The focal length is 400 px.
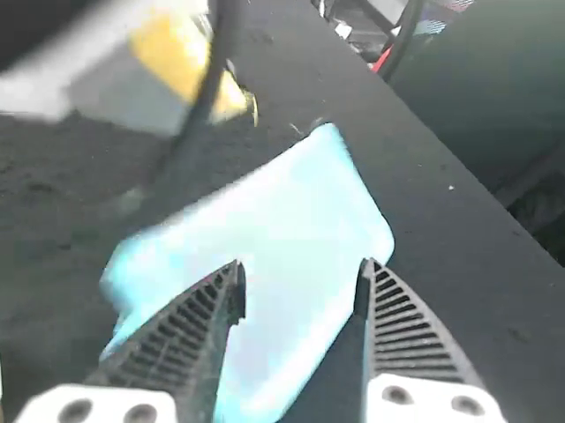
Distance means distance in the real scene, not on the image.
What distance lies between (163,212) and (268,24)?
327mm

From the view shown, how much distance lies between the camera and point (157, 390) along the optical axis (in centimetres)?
7.5

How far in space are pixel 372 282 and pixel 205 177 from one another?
24.4cm

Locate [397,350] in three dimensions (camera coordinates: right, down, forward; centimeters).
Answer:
(2.7, 3.2, 9.0)

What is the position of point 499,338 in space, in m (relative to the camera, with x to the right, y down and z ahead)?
(0.178, 0.107, 0.323)

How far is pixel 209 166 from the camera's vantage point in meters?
0.347

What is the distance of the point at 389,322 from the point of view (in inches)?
3.85

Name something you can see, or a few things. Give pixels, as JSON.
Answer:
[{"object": "pouch", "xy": [282, 239]}]

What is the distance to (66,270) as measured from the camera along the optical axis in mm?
261

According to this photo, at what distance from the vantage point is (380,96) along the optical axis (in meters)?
0.486

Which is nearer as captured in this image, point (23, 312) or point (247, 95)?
point (23, 312)

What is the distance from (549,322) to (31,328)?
1.304 ft

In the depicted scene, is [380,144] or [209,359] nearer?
[209,359]

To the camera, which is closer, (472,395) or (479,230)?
(472,395)

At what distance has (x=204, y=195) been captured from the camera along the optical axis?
32.8 cm

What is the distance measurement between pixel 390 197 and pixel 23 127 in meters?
0.321

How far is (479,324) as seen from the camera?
326 millimetres

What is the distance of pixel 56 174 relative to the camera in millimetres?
300
